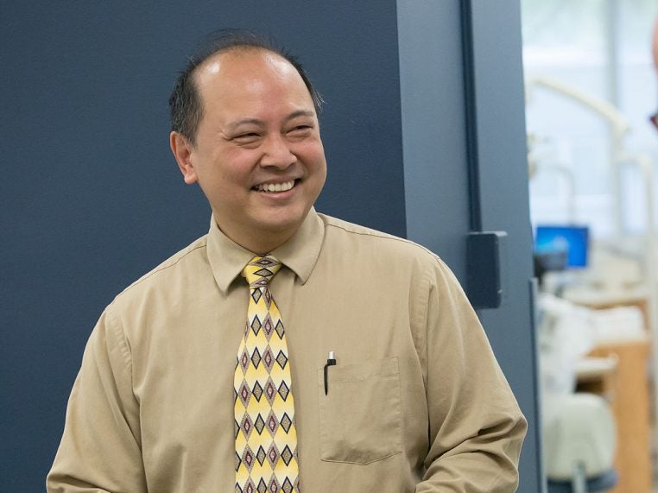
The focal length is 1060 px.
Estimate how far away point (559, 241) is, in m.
5.80
